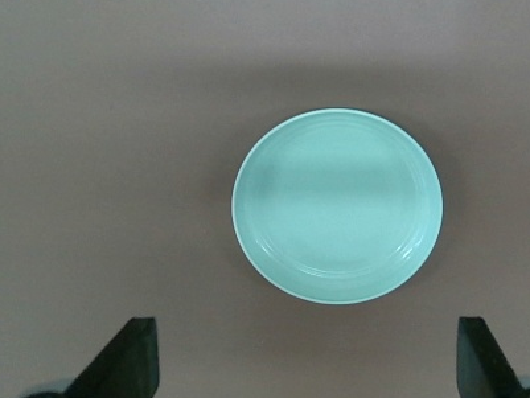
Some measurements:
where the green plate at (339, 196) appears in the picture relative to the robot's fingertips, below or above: above
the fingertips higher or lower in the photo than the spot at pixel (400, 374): higher
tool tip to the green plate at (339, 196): 33 cm
